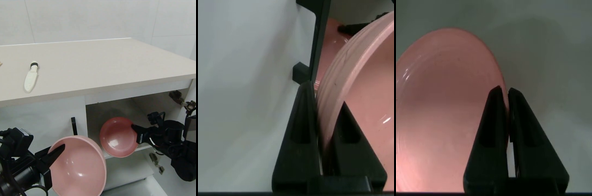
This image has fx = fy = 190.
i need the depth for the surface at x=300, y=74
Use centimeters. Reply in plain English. The surface at x=300, y=74 sits 16.2cm from the camera.
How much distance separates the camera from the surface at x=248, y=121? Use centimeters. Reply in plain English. The photo places the surface at x=248, y=121 at a depth of 14.8cm.
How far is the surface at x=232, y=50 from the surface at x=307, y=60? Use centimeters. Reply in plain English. The direct distance between the surface at x=232, y=50 and the surface at x=307, y=60 works out to 7.6cm.
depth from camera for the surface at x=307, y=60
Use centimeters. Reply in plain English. The camera's distance to the surface at x=307, y=60 comes out to 16.2cm.
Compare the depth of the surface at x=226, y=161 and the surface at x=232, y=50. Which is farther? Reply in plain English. Of the surface at x=226, y=161 and the surface at x=232, y=50, the more distant from the viewpoint is the surface at x=226, y=161.
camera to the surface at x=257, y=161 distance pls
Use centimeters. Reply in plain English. From the lens, the surface at x=257, y=161 is about 20.5cm away.
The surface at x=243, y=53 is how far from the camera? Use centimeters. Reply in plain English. The depth of the surface at x=243, y=53 is 10.6cm.
